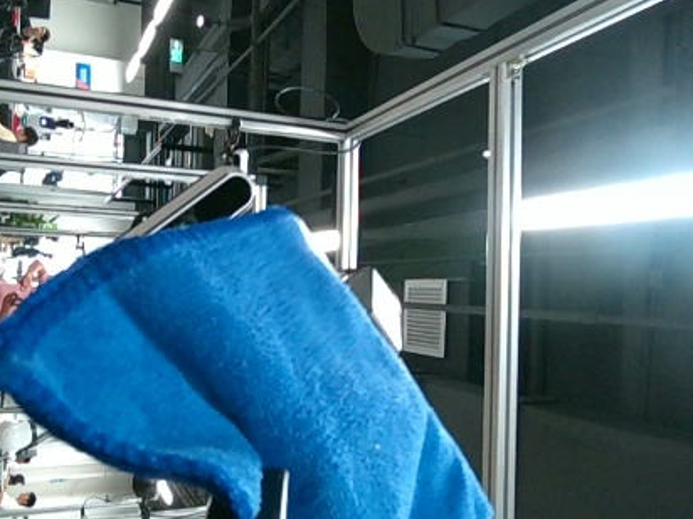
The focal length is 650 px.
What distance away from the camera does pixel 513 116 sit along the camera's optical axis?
43.51 inches

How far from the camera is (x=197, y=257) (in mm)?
172

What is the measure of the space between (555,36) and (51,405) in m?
1.034

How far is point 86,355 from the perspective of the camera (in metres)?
0.141

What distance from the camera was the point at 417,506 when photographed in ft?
0.709

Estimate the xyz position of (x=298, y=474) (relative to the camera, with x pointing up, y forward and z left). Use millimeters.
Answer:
(-58, 172, 13)

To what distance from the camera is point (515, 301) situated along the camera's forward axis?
109.8cm

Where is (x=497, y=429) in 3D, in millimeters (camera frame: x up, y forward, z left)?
(-286, 1108, -251)

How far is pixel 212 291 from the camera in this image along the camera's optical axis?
170 millimetres

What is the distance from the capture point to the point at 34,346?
0.133m

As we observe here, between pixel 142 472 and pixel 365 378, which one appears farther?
pixel 365 378

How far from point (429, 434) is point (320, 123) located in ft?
4.676

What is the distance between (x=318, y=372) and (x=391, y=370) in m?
0.035

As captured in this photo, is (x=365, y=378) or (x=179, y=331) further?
(x=365, y=378)

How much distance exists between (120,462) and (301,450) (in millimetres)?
55

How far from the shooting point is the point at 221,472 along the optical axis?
0.138 metres

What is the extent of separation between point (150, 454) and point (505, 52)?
1078 mm

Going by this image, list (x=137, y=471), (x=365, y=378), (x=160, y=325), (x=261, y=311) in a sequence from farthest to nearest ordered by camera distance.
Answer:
(x=365, y=378) → (x=261, y=311) → (x=160, y=325) → (x=137, y=471)

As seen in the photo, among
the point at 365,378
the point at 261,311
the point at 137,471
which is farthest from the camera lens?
the point at 365,378

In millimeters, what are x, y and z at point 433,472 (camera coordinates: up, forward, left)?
(-73, 223, -29)

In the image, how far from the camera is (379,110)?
150.5cm

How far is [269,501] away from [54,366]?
55 millimetres
